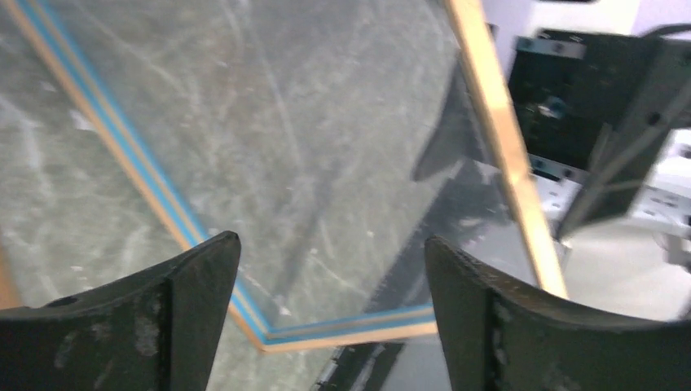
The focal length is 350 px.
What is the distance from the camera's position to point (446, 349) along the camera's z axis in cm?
11.7

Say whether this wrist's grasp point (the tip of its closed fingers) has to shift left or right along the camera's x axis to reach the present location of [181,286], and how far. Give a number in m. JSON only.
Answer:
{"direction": "left", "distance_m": 0.039}

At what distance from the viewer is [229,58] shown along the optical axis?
1.368 feet

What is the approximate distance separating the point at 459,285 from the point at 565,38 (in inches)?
8.37

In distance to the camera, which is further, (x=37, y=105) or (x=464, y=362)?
(x=37, y=105)

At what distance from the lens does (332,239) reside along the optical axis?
1.670ft

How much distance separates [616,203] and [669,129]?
4.8cm

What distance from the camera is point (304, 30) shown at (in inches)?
19.02

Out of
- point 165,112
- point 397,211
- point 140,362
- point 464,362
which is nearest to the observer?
point 140,362

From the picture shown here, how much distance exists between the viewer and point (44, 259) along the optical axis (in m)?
0.309

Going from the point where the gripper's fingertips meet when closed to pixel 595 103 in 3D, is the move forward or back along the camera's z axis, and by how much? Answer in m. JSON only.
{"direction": "forward", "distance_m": 0.073}

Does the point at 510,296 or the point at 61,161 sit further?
the point at 61,161

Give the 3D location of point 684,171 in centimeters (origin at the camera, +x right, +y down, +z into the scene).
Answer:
(33.0, -2.6, 33.8)

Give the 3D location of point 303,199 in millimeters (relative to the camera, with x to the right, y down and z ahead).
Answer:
(-56, 3, 479)

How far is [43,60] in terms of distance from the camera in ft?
1.018

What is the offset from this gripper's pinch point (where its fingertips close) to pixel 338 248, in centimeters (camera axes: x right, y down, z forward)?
(-0.3, 5.7, 36.6)

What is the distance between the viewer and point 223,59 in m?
0.412

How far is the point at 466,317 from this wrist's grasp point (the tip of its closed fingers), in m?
0.066

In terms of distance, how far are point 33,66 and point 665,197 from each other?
714 mm

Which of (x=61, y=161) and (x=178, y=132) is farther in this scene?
(x=178, y=132)

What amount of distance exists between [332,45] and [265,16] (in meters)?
0.108

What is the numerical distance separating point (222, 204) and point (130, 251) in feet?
0.339

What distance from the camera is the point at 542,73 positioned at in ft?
0.800

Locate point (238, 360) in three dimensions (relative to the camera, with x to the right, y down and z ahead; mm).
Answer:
(-127, 195, 419)

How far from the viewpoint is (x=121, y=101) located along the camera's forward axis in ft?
1.138

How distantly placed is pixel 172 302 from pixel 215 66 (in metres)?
0.377

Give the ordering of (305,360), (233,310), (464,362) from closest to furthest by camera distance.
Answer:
(464,362) → (233,310) → (305,360)
